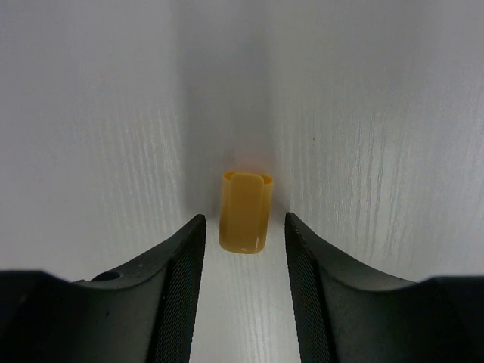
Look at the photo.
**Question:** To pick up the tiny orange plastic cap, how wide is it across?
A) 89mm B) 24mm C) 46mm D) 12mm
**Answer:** B) 24mm

